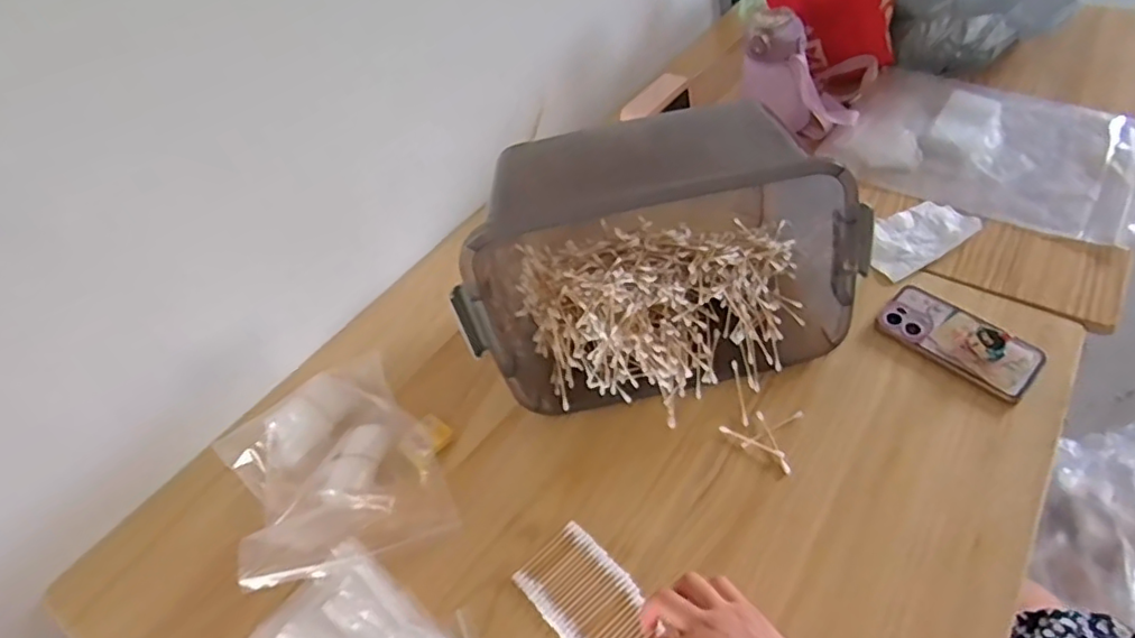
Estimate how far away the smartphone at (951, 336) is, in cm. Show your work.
Opposite edges: (887, 300), (1034, 380)
True size across the view ~ 18.3 cm
Apparent size = sqrt((1034 - 887)**2 + (380 - 300)**2) = 167 px
Focal length ~ 660 px
Depth = focal length * true size / apparent size = 660 * 18.3 / 167 = 72.3 cm
